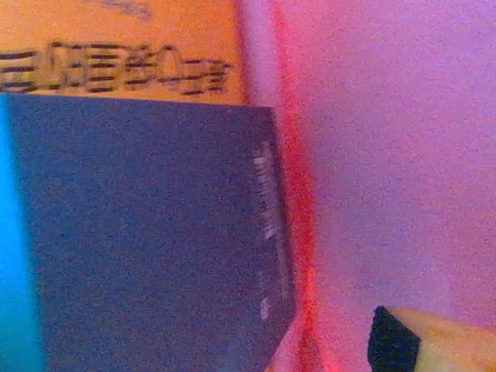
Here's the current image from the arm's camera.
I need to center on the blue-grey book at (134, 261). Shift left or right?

left

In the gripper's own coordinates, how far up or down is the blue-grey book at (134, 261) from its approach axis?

1.3 cm up

